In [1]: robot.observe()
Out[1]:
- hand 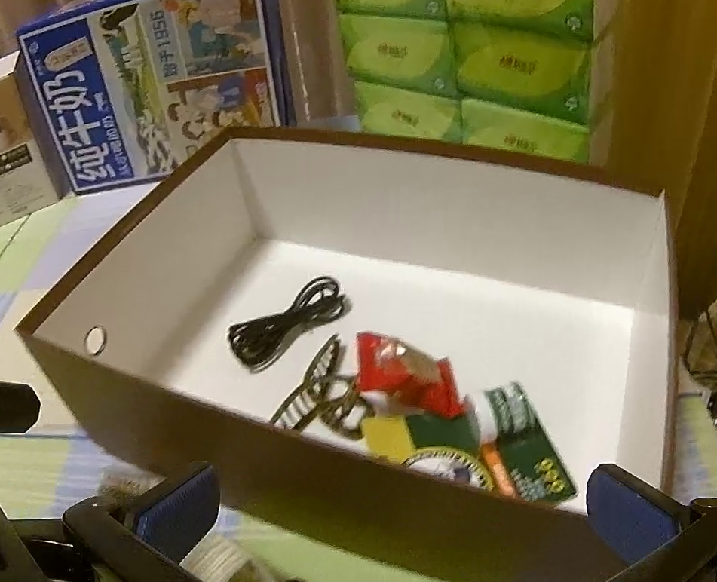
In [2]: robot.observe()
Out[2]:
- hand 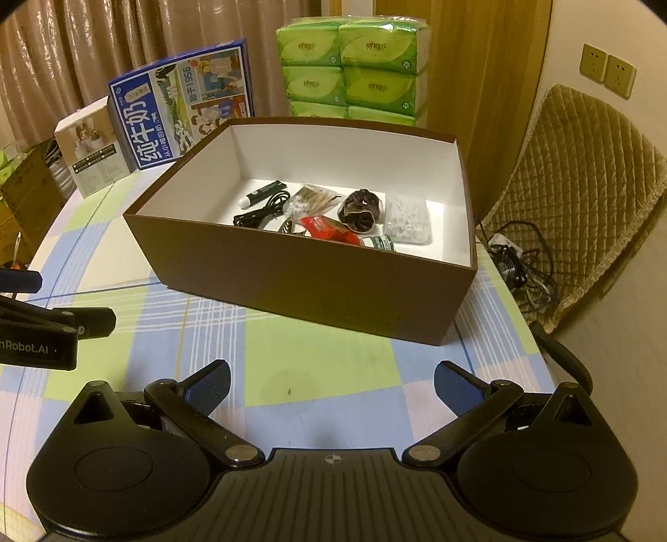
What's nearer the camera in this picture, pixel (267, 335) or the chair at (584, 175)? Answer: pixel (267, 335)
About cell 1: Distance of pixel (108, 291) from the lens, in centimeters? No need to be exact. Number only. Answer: 35
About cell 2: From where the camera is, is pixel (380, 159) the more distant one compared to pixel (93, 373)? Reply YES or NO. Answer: YES.
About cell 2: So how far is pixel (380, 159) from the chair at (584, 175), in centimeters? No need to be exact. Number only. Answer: 53
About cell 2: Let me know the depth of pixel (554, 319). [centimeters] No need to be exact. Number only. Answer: 64
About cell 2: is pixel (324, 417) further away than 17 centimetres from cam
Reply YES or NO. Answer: YES.
